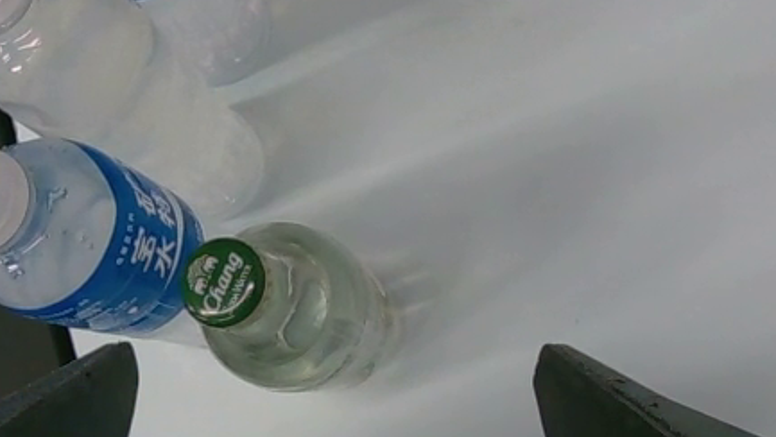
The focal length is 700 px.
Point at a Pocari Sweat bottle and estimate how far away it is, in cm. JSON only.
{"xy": [63, 233], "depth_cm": 21.5}
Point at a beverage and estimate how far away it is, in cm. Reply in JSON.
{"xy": [74, 59], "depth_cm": 23.8}
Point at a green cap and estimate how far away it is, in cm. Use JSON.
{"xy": [226, 278], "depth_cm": 20.5}
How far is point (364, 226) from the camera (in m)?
0.374
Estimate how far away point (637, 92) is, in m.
0.355
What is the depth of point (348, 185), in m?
0.379
